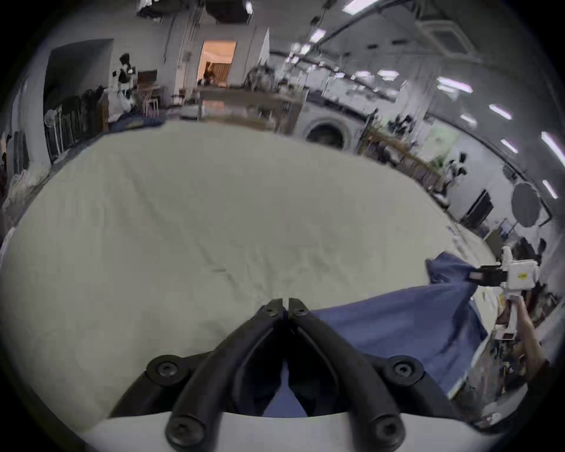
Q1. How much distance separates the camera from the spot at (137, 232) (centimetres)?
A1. The spot at (137, 232) sits about 20.7 cm away.

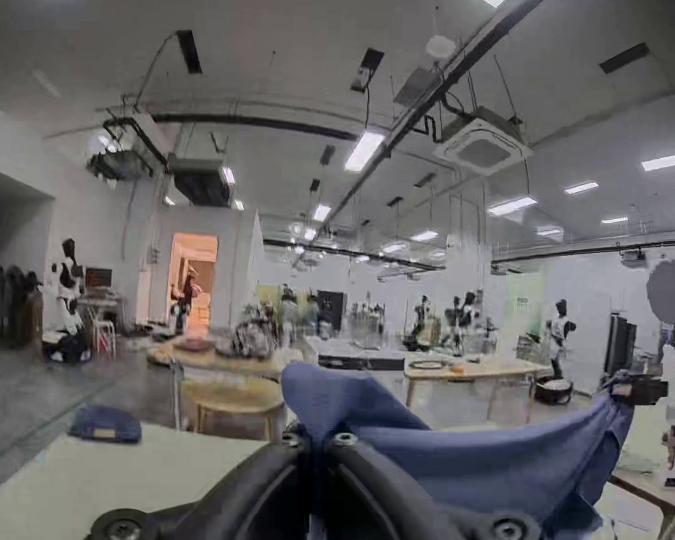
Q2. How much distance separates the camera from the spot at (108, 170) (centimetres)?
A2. The spot at (108, 170) sits about 403.7 cm away.

